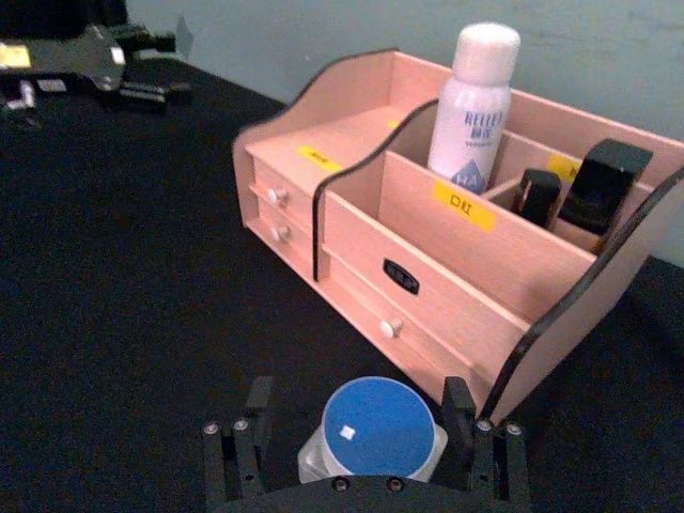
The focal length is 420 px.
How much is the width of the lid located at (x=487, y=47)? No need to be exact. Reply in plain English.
About 0.03 m.
